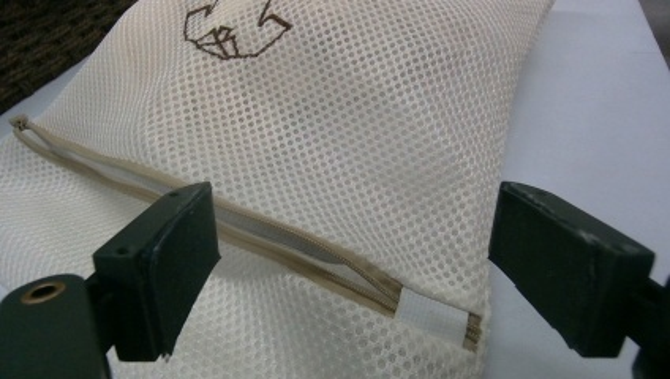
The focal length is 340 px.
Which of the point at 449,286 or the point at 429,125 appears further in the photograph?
the point at 429,125

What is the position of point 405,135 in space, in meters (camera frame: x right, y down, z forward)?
(0.032, -0.025, 0.156)

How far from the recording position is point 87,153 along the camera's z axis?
0.18 m

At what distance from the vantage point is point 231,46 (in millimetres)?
180

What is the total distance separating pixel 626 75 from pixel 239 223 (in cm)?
23.7

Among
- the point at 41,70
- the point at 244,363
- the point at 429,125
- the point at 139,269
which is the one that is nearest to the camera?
the point at 139,269

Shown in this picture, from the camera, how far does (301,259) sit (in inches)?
5.56

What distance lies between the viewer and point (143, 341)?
0.219ft

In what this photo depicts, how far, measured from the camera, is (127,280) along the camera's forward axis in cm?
6.3

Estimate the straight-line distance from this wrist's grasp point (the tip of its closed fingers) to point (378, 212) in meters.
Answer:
0.04

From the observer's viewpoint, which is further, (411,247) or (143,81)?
(143,81)

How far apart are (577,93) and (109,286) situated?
0.785ft

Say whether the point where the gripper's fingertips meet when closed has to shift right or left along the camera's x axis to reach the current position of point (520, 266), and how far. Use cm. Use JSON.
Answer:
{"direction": "right", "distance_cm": 3.9}

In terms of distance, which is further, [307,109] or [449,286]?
[307,109]

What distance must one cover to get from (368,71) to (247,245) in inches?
3.83

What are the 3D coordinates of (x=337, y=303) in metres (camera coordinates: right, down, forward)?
(0.001, 0.044, 0.132)

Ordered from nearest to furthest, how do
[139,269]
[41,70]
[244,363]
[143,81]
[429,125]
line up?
1. [139,269]
2. [244,363]
3. [429,125]
4. [143,81]
5. [41,70]

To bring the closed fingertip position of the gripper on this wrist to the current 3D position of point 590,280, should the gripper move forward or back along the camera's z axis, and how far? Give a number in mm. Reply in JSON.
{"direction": "back", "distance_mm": 44}

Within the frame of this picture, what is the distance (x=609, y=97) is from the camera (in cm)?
19.3

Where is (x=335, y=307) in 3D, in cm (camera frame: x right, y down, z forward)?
(0.1, 4.5, 13.2)

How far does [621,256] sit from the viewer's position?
0.06 m

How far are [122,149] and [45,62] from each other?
0.649 ft

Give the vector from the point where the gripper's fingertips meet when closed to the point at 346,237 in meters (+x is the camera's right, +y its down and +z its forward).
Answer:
(-0.004, 0.014, 0.033)

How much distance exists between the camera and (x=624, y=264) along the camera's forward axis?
0.211ft

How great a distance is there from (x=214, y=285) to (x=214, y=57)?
116 mm

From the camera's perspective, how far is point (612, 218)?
0.480ft

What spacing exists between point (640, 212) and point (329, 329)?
0.14 meters
